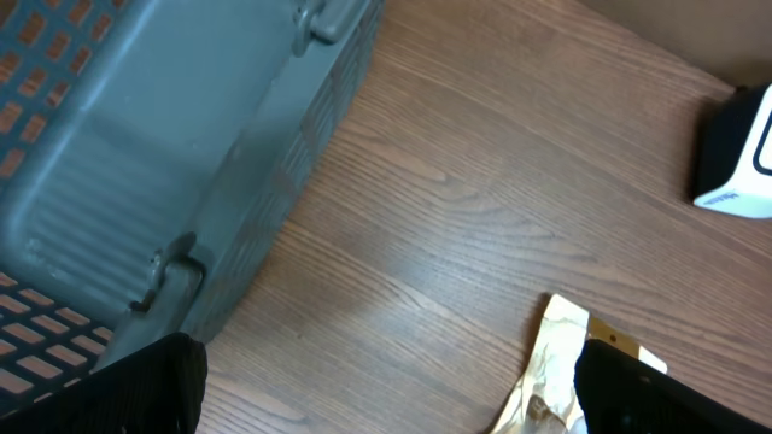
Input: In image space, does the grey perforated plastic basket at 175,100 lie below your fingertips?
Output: Nope.
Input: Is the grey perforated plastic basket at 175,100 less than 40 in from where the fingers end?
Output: Yep.
